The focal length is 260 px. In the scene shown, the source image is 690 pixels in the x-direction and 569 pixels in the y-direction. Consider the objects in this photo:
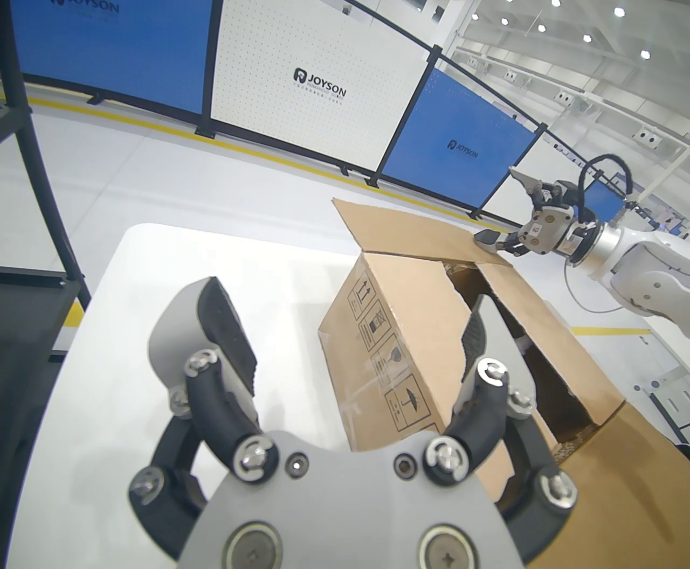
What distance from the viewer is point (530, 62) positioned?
4559mm

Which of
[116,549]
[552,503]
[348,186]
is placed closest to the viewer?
[552,503]

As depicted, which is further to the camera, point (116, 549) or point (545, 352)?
point (545, 352)

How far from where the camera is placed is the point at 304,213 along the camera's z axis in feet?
5.83

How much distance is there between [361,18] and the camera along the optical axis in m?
1.66

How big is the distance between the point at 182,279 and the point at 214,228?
1146mm

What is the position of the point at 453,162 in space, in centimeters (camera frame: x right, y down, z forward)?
(100.8, -121.3, 254.7)

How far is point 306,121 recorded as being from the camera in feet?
6.68

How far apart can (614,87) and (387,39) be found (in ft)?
16.21

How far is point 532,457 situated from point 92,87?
9.093 ft

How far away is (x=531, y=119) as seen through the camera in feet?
7.62

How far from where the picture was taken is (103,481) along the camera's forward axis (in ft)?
0.63

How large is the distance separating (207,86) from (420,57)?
1.56m

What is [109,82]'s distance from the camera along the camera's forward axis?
159.1 centimetres

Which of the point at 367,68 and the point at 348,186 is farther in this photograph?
the point at 348,186

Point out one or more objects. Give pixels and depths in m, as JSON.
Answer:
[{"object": "box", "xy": [388, 324], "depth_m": 0.236}]

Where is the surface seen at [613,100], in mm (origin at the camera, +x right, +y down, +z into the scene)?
(4474, -3152, 3875)

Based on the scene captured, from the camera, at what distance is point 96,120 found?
5.117 ft
